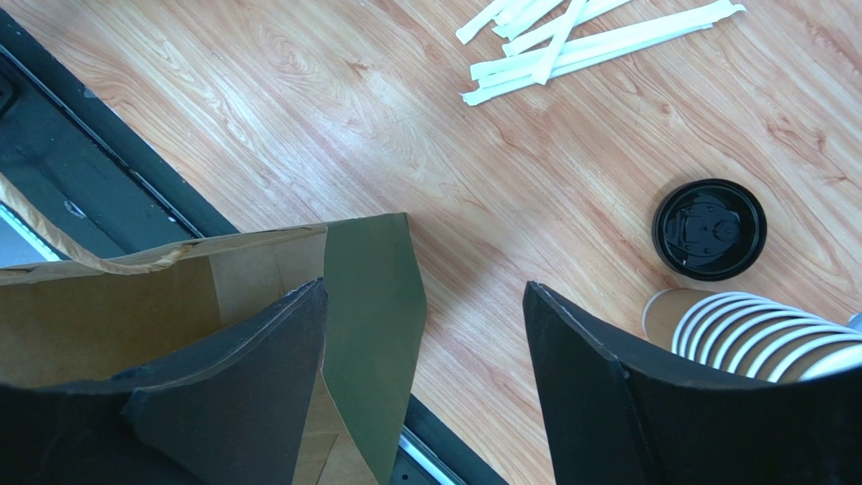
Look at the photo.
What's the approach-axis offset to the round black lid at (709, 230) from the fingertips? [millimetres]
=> 177
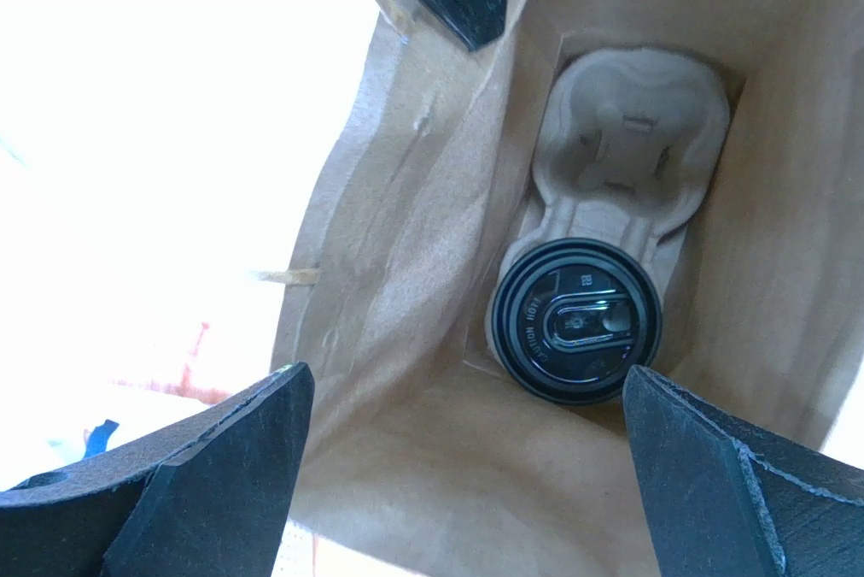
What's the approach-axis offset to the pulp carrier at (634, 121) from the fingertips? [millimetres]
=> 207
